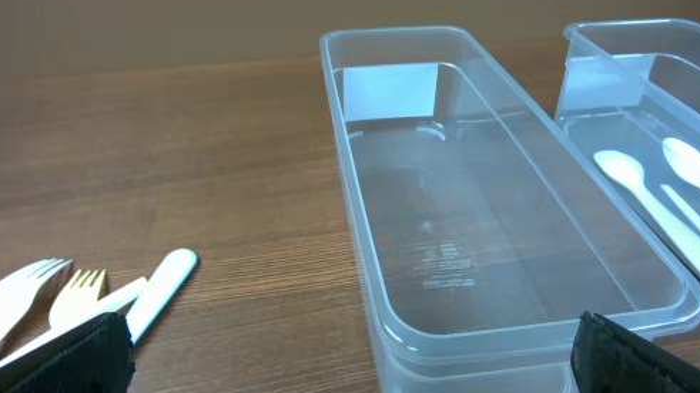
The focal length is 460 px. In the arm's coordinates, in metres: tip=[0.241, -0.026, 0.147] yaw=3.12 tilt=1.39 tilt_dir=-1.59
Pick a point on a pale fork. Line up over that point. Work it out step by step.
Pale fork: at (16, 291)
Going straight down, the gripper lands: below the image
Offset right in the image ≈ -0.211 m
Offset up in the image ≈ 0.127 m
Image right, in the arm's axes = (cos(yaw), sin(yaw)) = (cos(3.12), sin(3.12)) = (-1.000, 0.022)
Image up, in the arm's axes = (-sin(yaw), cos(yaw)) = (-0.022, -1.000)
Move = offset right × image right + offset up × image up = -0.211 × (-1.000, 0.022) + 0.127 × (-0.022, -1.000) = (0.208, -0.132) m
Target = tip + move = (0.241, -0.026) + (0.208, -0.132) = (0.449, -0.158) m
Distance to move = √(0.208² + (-0.132)²) = 0.246 m
Already lined up (within 0.02 m)? 0.246 ≥ 0.02, so no
